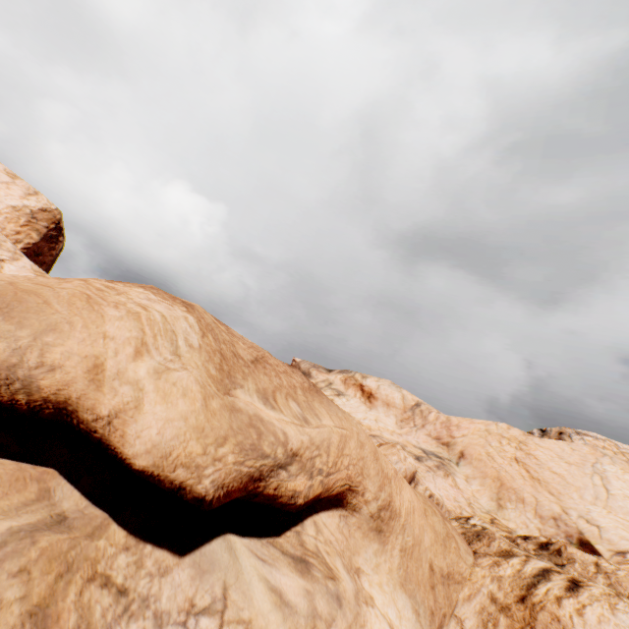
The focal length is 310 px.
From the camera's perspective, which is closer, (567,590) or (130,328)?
(130,328)

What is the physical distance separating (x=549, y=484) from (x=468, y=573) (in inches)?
584

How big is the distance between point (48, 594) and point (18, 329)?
9.96 feet

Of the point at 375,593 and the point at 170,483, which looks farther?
the point at 375,593

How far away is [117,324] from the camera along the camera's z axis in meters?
4.86

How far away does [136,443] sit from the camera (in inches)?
167

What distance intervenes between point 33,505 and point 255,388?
11.7ft

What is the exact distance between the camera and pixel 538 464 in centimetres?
2067

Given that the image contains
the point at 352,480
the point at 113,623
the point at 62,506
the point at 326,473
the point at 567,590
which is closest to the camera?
the point at 113,623

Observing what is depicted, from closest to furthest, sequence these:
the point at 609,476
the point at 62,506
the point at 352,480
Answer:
the point at 62,506 → the point at 352,480 → the point at 609,476

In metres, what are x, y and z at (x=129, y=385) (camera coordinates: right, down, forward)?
(-2.66, 1.02, 4.52)

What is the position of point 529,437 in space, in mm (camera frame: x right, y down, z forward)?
(16046, 9216, 23500)

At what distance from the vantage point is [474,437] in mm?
24141

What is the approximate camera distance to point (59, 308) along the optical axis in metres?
4.51

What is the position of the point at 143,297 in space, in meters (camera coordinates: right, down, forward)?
(-3.12, -0.31, 5.75)

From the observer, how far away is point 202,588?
470cm

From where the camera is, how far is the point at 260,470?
203 inches

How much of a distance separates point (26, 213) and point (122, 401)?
71.4 m

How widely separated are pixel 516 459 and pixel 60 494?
25.4 m

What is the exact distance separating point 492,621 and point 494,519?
12281 millimetres

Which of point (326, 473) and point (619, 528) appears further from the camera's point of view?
point (619, 528)

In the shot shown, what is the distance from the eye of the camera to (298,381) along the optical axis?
811cm

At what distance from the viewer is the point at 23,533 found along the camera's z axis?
3.54 m
